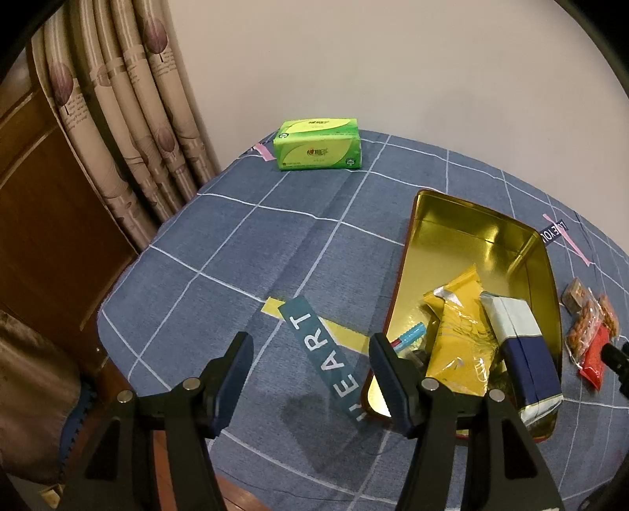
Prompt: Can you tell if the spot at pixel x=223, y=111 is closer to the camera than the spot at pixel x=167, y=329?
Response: nope

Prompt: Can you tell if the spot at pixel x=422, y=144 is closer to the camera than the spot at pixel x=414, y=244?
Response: nope

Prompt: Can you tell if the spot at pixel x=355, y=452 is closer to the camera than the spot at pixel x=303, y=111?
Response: yep

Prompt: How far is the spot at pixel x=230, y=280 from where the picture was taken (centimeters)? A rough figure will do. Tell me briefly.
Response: Somewhere near 25 cm.

